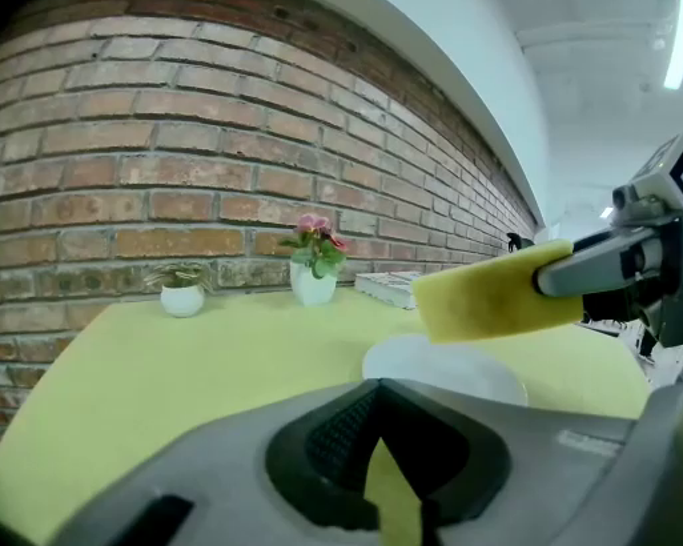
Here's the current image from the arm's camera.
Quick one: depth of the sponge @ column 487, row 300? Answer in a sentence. The range from the camera to the sponge @ column 487, row 300 is 14.1 cm.
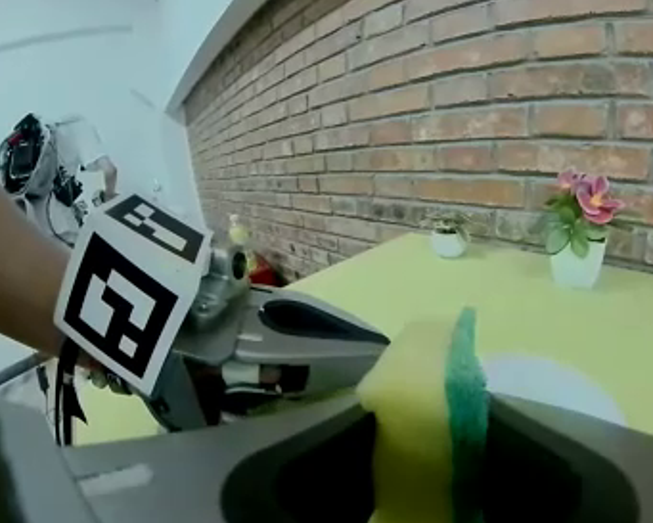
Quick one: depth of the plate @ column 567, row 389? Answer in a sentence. The range from the camera to the plate @ column 567, row 389 is 14.9 cm.
